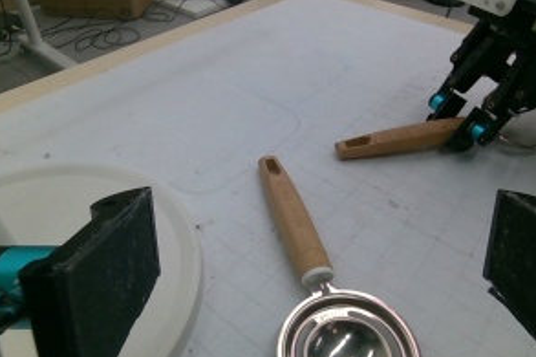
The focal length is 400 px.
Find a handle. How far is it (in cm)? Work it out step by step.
Pixel: (425, 136)
Endpoints: (338, 153), (456, 129)
Apparent size = √((456 − 338)² + (153 − 129)²) = 120 px
True size ≈ 10.9 cm
Depth = focal length × true size / apparent size = 400 × 10.9 / 120 = 36.3 cm
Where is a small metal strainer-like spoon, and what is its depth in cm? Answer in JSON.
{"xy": [348, 352], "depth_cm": 20.9}
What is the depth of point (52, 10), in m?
2.204
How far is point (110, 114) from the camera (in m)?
0.376
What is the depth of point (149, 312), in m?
0.219
